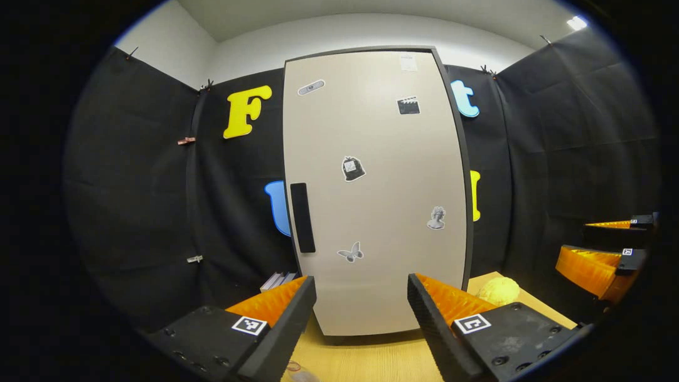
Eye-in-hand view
Input: depth check: pixel (504, 224) beyond pixel (349, 194)? (yes/no)
Output: Yes.
Input: Distance from camera: which is greater, pixel (241, 50) or pixel (288, 275)?
Output: pixel (241, 50)
Input: Work out how far pixel (349, 194) is from pixel (504, 224). [cm] Number only.
Output: 117.2
Input: If I'm looking through this camera, how far away is pixel (340, 122), in cm? Number only.
Output: 39.6
Input: Given pixel (401, 98) and pixel (470, 157), return the one closer to the camera.
Output: pixel (401, 98)
Input: I'm wondering how far pixel (470, 157) is from pixel (340, 122). [cm] Number only.
Output: 90.6
Input: how far away is pixel (288, 275) from pixel (401, 98)
[cm] Number only.
Output: 74.6
